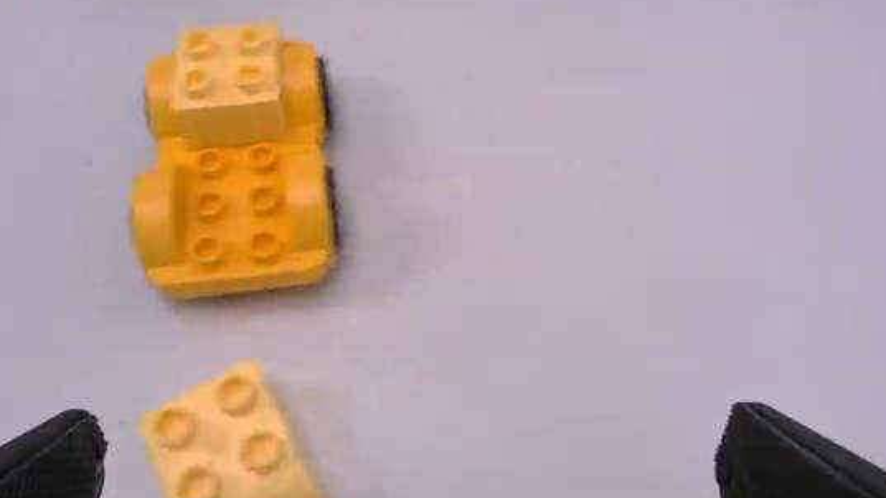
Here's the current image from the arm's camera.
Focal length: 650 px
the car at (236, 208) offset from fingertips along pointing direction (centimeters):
10.3
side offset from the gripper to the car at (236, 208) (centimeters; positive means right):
-5.3
